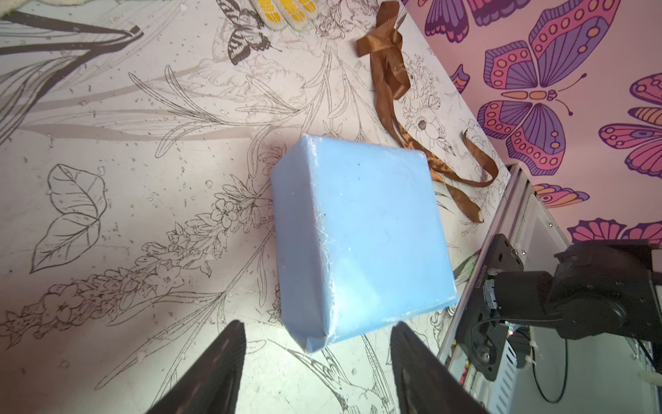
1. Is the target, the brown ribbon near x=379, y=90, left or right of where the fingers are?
right
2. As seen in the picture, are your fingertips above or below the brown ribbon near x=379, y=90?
below
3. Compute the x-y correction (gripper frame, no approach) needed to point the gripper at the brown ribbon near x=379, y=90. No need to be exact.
right 0.08 metres / up 0.07 metres
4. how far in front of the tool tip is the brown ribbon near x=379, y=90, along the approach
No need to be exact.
0.30 metres
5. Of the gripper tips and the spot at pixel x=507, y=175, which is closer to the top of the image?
the spot at pixel x=507, y=175
